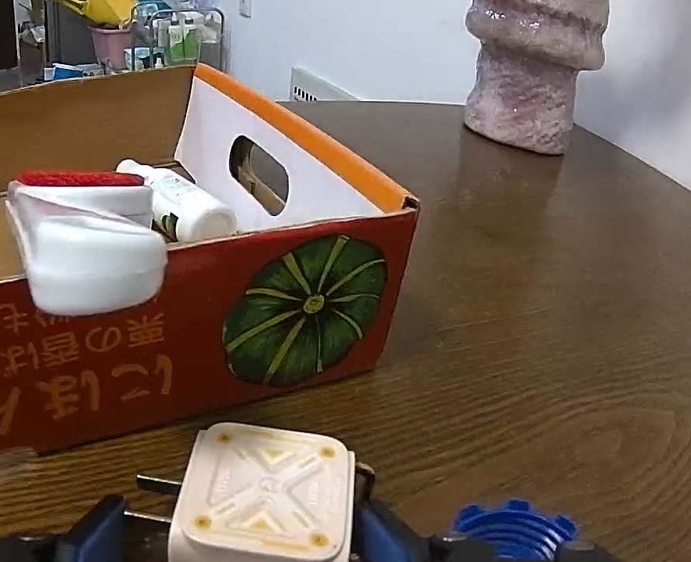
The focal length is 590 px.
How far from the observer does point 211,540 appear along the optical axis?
11.4 cm

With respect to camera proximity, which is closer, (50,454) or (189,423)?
(50,454)

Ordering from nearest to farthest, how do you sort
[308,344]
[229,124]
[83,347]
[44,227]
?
[44,227]
[83,347]
[308,344]
[229,124]

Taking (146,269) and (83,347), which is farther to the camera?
(83,347)

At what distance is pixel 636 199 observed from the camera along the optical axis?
48.7 cm

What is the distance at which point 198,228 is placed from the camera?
0.855 feet

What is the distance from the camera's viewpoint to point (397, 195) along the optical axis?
195 millimetres

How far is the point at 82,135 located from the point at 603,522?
1.109ft

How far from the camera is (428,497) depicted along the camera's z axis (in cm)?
17.9

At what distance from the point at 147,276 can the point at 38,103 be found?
0.268 m

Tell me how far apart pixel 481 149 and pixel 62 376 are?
437 millimetres

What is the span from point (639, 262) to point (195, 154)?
0.301 m

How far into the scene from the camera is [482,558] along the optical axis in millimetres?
91

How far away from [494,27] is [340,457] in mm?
460

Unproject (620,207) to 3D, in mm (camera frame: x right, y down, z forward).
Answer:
(235, -69, 458)

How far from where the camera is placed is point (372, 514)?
4.95 inches

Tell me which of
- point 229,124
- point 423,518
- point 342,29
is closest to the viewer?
point 423,518

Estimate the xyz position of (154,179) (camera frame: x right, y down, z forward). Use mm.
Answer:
(-96, -54, 287)

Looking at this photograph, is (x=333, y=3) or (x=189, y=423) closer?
(x=189, y=423)

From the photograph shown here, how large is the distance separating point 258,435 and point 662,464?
17.1 centimetres

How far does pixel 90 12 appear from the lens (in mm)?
2188

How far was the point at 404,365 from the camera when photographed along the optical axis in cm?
23.4

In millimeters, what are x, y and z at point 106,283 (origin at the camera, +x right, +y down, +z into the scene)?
(-41, 0, 95)
